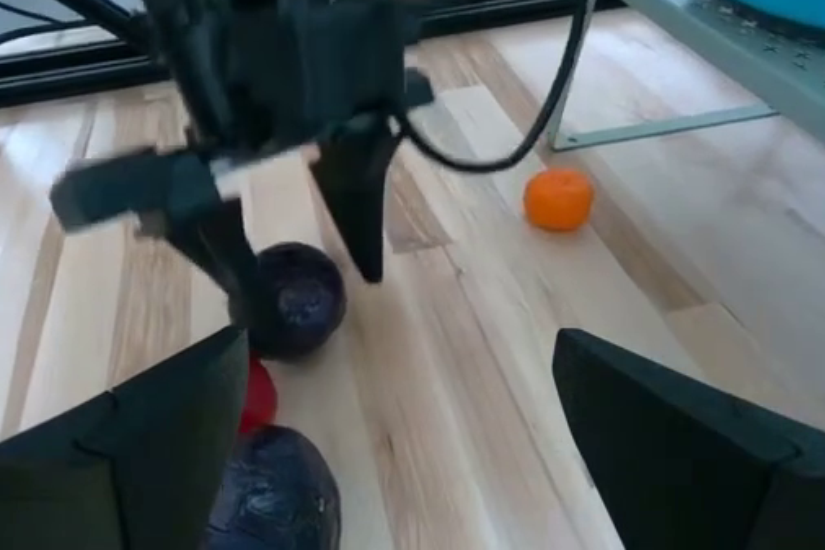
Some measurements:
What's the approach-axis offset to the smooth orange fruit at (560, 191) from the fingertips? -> The smooth orange fruit at (560, 191): 23.1 centimeters.
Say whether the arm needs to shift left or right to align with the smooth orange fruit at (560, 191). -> right
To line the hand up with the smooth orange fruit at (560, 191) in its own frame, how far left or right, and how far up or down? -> The gripper should go 11.9 centimeters to the right and 2.2 centimeters down.
